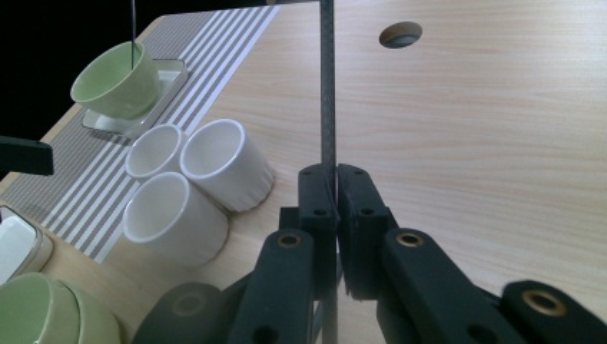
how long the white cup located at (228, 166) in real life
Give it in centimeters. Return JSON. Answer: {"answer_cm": 8.4}
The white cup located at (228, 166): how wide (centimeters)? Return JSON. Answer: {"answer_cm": 5.6}
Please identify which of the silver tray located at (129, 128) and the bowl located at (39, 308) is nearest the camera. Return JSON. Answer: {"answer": "bowl"}
